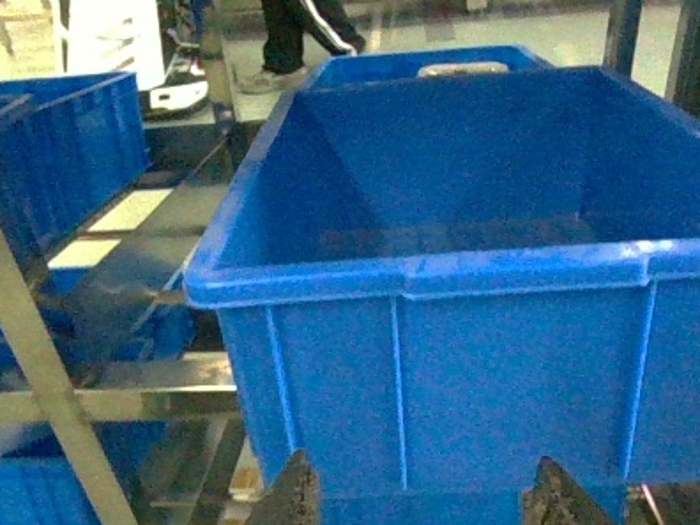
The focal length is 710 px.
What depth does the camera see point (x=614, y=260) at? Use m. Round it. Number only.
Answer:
0.35
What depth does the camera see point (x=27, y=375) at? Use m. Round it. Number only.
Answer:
0.59
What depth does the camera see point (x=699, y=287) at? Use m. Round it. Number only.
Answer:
0.36
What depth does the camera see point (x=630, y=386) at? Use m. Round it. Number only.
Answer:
0.39
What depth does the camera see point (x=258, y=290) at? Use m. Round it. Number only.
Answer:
0.37
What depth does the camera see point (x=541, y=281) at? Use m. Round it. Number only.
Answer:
0.35
